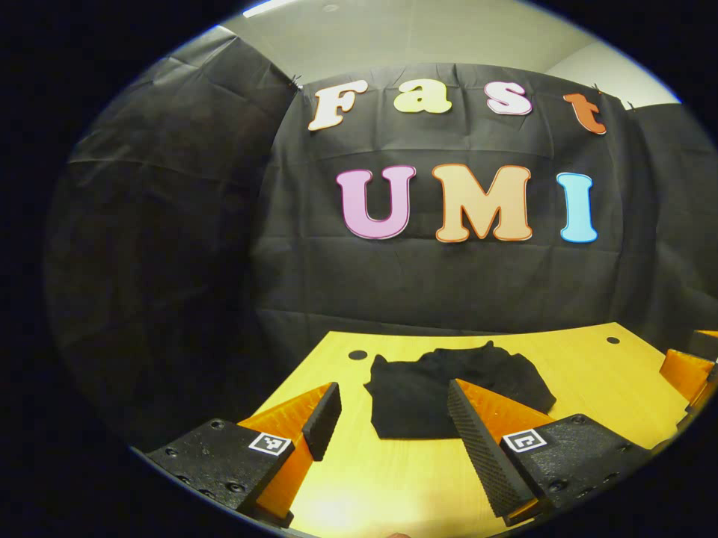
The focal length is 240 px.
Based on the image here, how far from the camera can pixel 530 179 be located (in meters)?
0.630

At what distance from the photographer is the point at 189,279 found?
552 mm

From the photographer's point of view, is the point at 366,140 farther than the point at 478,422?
Yes

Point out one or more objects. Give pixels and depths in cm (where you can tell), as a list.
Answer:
- black garment (431, 392): 39.9 cm
- yellow wooden table (588, 374)

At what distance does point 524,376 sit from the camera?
0.382 metres

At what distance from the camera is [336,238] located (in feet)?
2.908

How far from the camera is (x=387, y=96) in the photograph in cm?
76.7

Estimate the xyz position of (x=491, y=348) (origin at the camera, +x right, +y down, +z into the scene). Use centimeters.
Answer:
(35.7, 25.1, 54.1)

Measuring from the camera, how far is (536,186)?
62.5 centimetres

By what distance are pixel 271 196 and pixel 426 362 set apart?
932mm

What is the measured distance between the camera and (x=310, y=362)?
546 mm

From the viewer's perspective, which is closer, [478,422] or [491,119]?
[478,422]

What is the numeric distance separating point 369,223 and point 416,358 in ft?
1.786

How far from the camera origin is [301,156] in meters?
0.921

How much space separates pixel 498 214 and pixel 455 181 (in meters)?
0.199

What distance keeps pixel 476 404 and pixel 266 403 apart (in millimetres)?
445

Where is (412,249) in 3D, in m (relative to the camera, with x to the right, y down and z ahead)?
(0.185, -0.076, 0.804)

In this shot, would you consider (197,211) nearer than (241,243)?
Yes
